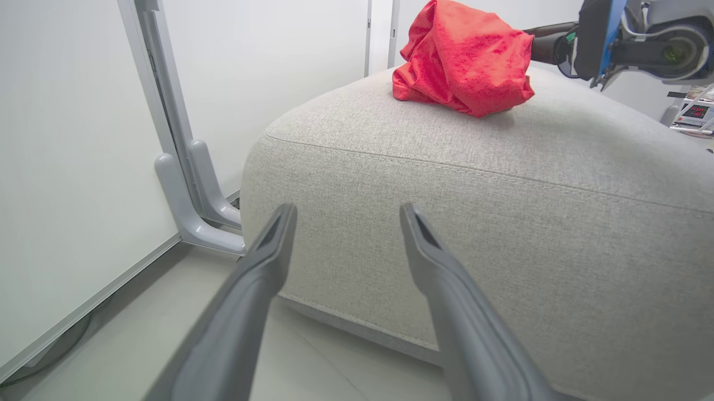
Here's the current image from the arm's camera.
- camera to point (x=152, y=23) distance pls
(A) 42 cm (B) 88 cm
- A
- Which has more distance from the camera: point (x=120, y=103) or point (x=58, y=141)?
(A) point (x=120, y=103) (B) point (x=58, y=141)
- A
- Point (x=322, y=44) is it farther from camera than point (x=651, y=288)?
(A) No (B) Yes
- B
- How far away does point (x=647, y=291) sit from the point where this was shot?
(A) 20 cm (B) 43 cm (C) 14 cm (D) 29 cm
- A
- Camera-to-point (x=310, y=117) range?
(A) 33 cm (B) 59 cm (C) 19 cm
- A
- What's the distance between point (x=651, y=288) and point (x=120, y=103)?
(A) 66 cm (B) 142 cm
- A
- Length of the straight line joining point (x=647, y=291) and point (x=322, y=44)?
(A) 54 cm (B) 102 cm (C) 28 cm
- B
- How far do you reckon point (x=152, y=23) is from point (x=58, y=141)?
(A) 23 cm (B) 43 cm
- A
